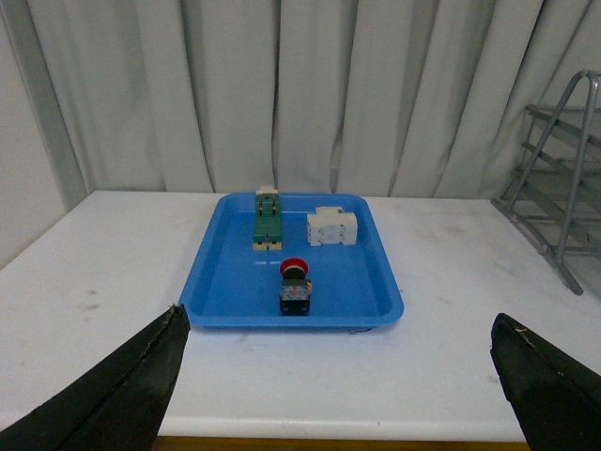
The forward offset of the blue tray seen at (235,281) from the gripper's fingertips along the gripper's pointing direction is 340 mm.
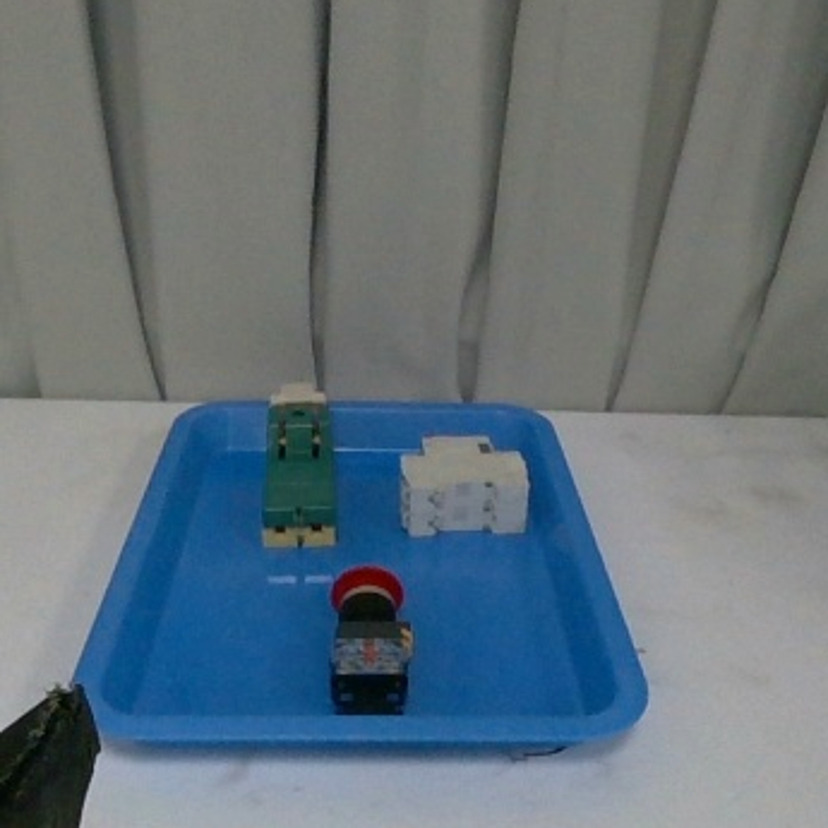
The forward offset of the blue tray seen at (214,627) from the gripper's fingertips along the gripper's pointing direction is 341 mm.
